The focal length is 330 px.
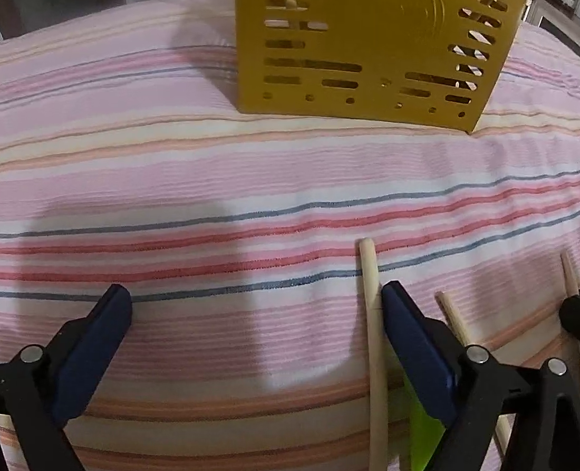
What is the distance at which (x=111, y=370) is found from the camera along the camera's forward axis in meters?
0.097

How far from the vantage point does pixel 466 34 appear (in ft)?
0.413

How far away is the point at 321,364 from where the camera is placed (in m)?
0.107

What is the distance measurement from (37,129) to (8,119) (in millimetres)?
38

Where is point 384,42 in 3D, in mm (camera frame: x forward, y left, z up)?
(134, -49, 92)

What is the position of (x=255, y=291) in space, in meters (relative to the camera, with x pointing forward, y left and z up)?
(0.118, 0.012, -0.021)

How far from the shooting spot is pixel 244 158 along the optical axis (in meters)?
0.149

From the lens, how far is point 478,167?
0.160 m

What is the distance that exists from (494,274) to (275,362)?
10.3cm

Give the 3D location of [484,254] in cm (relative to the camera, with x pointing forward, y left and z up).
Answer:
(13.2, -9.1, -1.1)

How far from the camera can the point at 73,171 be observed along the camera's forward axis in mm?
135

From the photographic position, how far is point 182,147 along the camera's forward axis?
14.9 centimetres

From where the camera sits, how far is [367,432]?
0.096 meters

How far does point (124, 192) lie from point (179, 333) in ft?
0.230

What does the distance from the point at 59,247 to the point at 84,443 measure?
8.4 cm

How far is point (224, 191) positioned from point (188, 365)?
0.074 meters

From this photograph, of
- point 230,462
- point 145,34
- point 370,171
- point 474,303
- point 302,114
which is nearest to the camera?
point 230,462

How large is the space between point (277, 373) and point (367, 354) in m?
0.032

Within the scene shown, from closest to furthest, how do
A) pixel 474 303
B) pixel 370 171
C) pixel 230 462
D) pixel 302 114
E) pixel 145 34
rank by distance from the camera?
pixel 230 462, pixel 474 303, pixel 370 171, pixel 302 114, pixel 145 34

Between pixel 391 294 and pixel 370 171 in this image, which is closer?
pixel 391 294

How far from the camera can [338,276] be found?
12.4 cm

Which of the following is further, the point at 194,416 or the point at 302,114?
the point at 302,114
